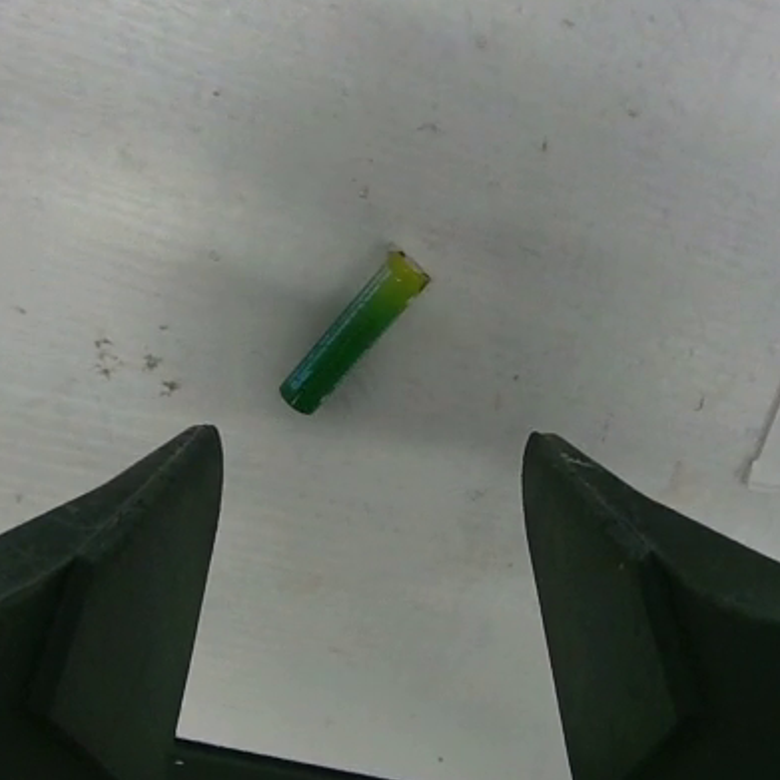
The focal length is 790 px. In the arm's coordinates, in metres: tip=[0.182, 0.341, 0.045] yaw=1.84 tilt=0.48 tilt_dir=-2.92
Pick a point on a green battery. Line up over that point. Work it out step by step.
Green battery: pixel (399, 280)
Where the gripper would land: (367, 361)
Error right in the image: about 0.007 m
Error up in the image: about 0.022 m
Image right, in the arm's axes = (cos(yaw), sin(yaw)) = (cos(1.84), sin(1.84)) = (-0.266, 0.964)
Image up, in the arm's axes = (-sin(yaw), cos(yaw)) = (-0.964, -0.266)
Move = error right * image right + error up * image up = 0.007 * (-0.266, 0.964) + 0.022 * (-0.964, -0.266) = (-0.023, 0.001) m
Target = tip + move = (0.182, 0.341) + (-0.023, 0.001) = (0.159, 0.342) m
Length of the move = sqrt((-0.023)^2 + 0.001^2) = 0.023 m
Lined up to begin with (within 0.02 m)? 0.023 >= 0.02, so no
